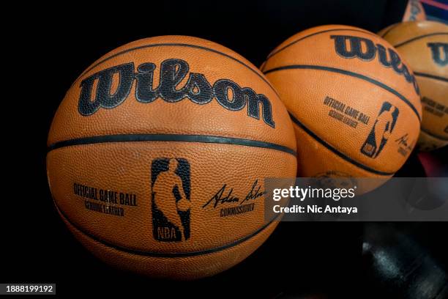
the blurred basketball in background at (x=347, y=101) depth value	54.1 centimetres.
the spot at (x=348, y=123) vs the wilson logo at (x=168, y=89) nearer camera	The wilson logo at (x=168, y=89).
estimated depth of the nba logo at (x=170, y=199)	41.3 centimetres.
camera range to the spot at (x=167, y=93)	42.4 centimetres.
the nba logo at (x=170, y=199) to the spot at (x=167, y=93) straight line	10.3 centimetres.
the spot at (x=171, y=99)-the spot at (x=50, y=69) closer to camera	The spot at (x=171, y=99).
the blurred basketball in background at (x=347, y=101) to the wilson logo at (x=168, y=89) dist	23.8 centimetres.
